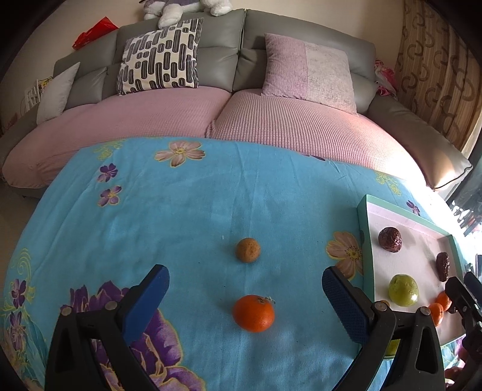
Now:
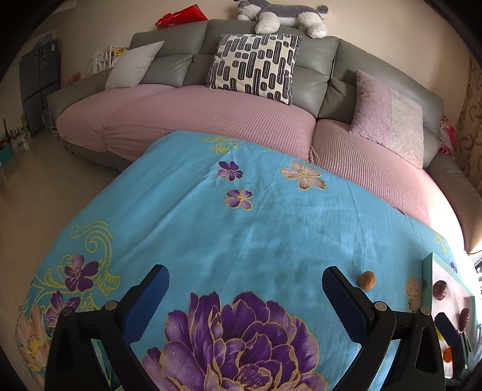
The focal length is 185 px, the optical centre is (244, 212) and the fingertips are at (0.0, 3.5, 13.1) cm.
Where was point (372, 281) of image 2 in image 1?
[249, 250]
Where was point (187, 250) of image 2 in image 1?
[70, 253]
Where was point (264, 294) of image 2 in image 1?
[121, 282]
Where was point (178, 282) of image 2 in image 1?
[64, 281]
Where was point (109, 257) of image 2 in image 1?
[30, 274]
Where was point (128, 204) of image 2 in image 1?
[39, 227]
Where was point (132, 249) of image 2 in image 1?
[41, 263]
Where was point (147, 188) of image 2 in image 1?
[50, 210]
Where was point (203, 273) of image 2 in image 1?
[79, 270]
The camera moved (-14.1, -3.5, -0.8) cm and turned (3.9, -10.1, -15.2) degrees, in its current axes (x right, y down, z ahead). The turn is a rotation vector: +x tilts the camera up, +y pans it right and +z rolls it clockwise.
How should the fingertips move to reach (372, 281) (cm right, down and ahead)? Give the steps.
Same point in image 1: (249, 250)
Lens distortion: too large to triangulate
Estimated depth ~ 18.4 cm
Right of the camera ~ 16.5 cm
Down from the camera ~ 8.9 cm
From the fingertips = (right, down, depth) - fingertips = (16.5, 8.9, 18.4) - (0.0, 3.5, 13.1) = (16.5, 5.4, 5.3) cm
Would the fingertips close on that exact spot? no
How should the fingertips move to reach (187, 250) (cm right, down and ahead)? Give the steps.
Same point in image 1: (70, 253)
Lens distortion: too large to triangulate
Estimated depth ~ 19.8 cm
Right of the camera ~ -6.3 cm
Down from the camera ~ 4.3 cm
From the fingertips = (right, down, depth) - fingertips = (-6.3, 4.3, 19.8) - (0.0, 3.5, 13.1) = (-6.3, 0.8, 6.7) cm
Would the fingertips close on that exact spot? no
